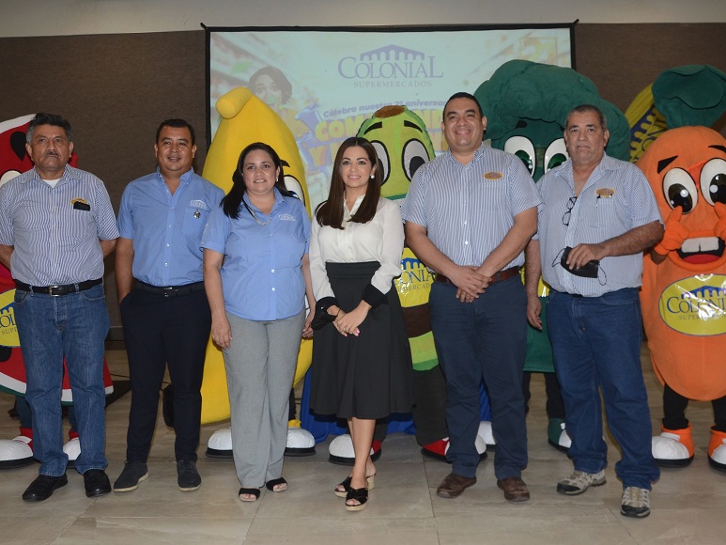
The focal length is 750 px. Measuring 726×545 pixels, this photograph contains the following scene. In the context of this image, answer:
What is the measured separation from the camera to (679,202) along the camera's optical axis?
320 cm

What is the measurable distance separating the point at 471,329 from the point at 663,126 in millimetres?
1939

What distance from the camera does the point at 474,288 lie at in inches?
107

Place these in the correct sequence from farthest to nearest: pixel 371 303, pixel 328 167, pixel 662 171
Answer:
pixel 328 167 > pixel 662 171 > pixel 371 303

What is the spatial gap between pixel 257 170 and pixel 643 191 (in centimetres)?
142

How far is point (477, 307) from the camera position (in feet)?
9.12

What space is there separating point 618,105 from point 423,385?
4747 millimetres

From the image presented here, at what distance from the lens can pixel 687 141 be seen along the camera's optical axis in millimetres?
3263

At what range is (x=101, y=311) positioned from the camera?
301cm

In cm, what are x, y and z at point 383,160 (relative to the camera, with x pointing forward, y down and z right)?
(338, -51, 9)

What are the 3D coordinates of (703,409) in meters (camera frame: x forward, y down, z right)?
(4.34, 0.78, 1.95)

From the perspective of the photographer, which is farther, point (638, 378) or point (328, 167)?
point (328, 167)

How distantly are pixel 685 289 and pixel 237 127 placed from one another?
212 centimetres

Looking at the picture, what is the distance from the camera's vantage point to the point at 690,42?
707cm

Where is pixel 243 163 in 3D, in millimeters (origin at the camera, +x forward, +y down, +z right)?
(2869, -417, -459)

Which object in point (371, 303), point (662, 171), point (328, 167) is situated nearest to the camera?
point (371, 303)

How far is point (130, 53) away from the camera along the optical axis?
277 inches

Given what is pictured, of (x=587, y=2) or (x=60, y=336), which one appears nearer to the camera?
(x=60, y=336)

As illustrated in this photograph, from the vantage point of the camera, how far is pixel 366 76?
6785 mm

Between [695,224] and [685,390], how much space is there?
0.70m

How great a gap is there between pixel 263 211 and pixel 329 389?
0.72 m

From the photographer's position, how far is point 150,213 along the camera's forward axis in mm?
2972
